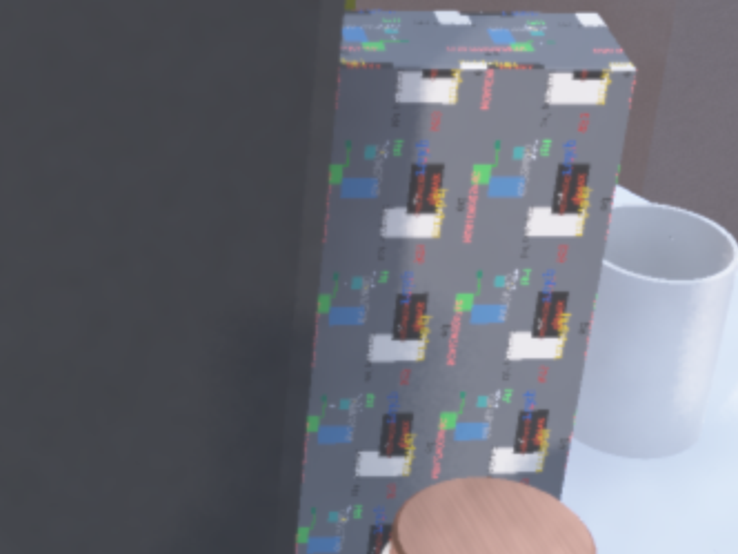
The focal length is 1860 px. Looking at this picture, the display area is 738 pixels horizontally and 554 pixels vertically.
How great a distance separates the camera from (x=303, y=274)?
650mm

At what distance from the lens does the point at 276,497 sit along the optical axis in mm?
698

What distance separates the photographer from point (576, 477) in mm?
954

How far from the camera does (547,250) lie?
0.738m

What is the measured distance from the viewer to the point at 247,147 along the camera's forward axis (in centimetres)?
61.6

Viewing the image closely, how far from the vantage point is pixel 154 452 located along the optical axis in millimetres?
669

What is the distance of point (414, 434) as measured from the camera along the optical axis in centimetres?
77.5

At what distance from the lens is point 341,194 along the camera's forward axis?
709 mm
